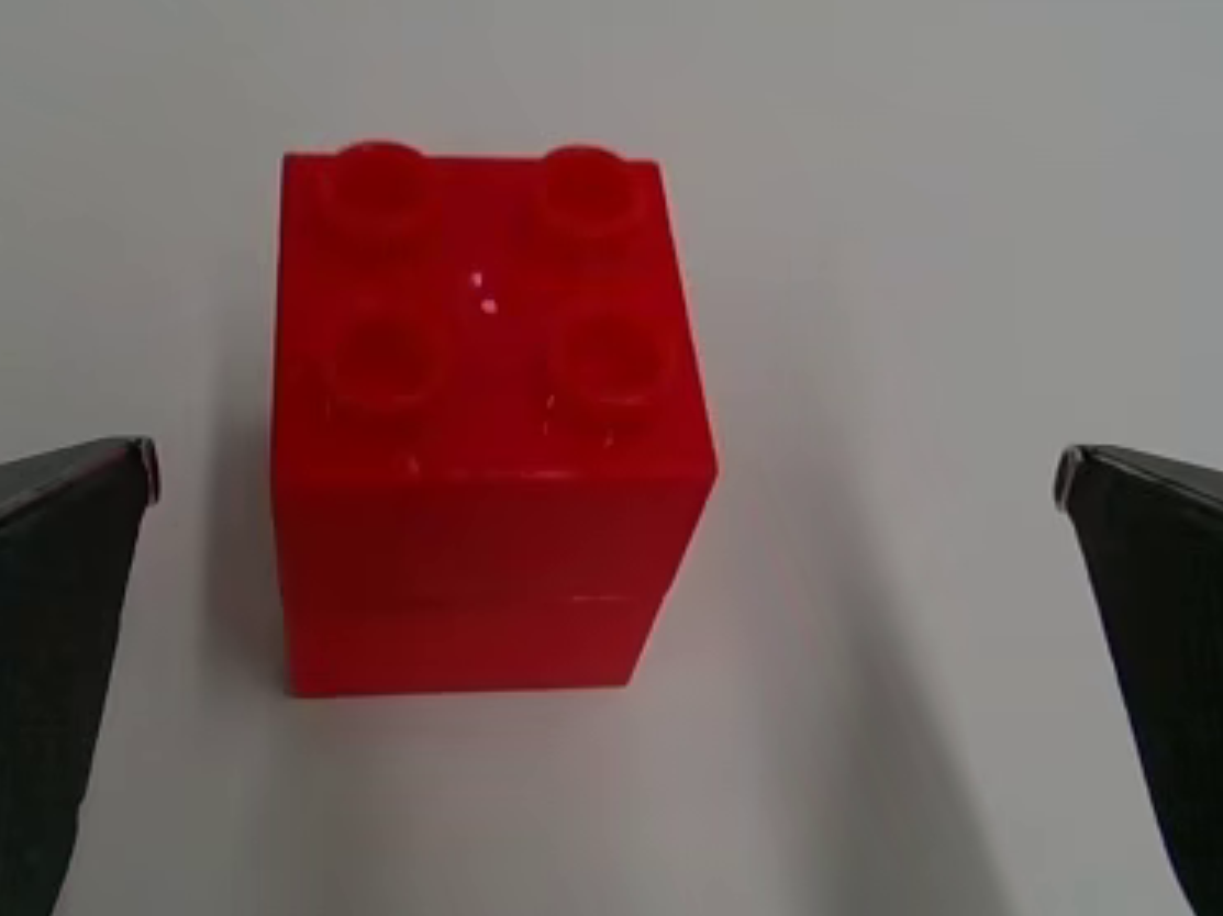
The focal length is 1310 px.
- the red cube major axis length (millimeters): 47
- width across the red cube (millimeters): 31
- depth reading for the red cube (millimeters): 92
